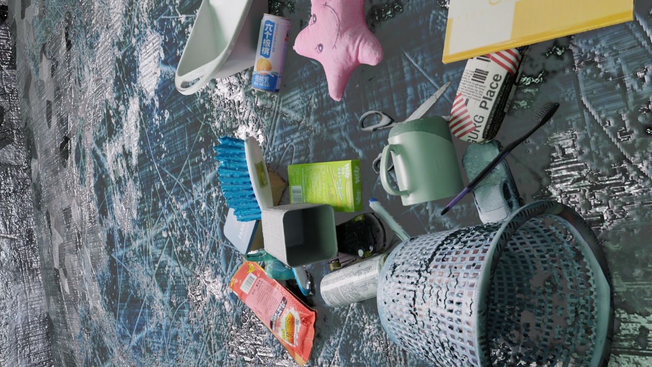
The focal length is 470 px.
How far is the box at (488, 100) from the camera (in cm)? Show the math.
Opposite edges: (500, 51), (468, 142)
Actual size ≈ 11.9 cm
Size in pixels = √((500 - 468)² + (142 - 51)²) = 96 px
Depth = focal length · actual size / size in pixels = 470 · 11.9 / 96 = 58.3 cm
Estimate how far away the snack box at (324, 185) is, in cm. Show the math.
Opposite edges: (288, 184), (361, 184)
Actual size ≈ 12.6 cm
Size in pixels = 361 - 288 = 73 px
Depth = focal length · actual size / size in pixels = 470 · 12.6 / 73 = 81.1 cm
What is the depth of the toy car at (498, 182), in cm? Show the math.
Opposite edges: (475, 143), (501, 220)
Actual size ≈ 10.4 cm
Size in pixels = √((501 - 475)² + (220 - 143)²) = 81 px
Depth = focal length · actual size / size in pixels = 470 · 10.4 / 81 = 60.3 cm
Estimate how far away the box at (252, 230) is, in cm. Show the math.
Opposite edges: (270, 167), (237, 250)
Actual size ≈ 17.6 cm
Size in pixels = √((270 - 237)² + (250 - 167)²) = 89 px
Depth = focal length · actual size / size in pixels = 470 · 17.6 / 89 = 92.9 cm
